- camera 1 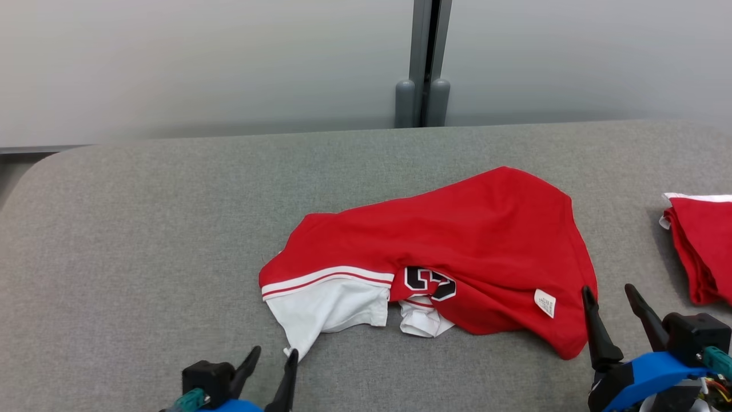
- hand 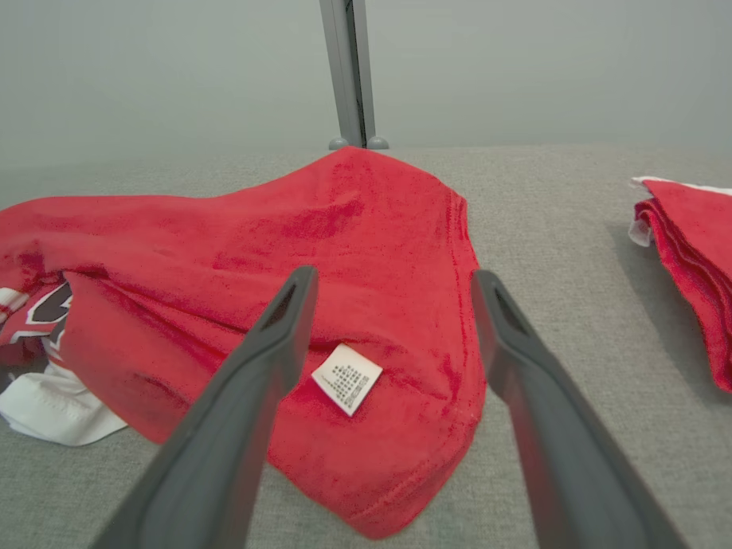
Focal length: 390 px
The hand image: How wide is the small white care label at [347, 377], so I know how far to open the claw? 0.025 metres, roughly.
